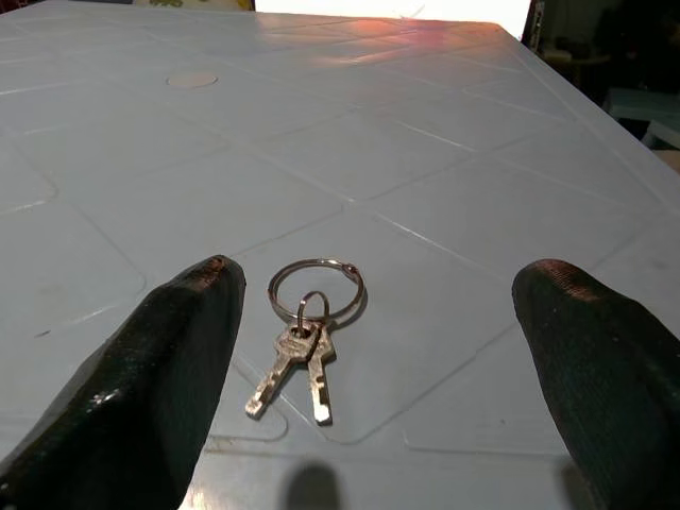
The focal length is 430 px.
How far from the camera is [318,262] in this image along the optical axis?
215 mm

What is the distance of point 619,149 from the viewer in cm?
32.5

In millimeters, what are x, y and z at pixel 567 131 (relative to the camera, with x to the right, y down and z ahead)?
(189, -98, 353)

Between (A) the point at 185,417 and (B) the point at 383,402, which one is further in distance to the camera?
(B) the point at 383,402

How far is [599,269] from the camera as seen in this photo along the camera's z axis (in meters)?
0.214

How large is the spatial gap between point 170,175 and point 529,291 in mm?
260

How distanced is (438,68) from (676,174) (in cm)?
28.8

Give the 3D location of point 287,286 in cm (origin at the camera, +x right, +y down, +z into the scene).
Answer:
(-2.4, 1.7, 20.3)

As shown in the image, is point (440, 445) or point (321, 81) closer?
point (440, 445)

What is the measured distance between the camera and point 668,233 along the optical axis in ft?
0.779

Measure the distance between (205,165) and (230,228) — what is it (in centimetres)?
8.7

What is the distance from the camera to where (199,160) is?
0.310 metres

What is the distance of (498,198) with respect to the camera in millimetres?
269

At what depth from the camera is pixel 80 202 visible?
0.267m

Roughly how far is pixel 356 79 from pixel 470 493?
0.425 m

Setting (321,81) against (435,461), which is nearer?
(435,461)

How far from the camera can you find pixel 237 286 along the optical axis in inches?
3.87
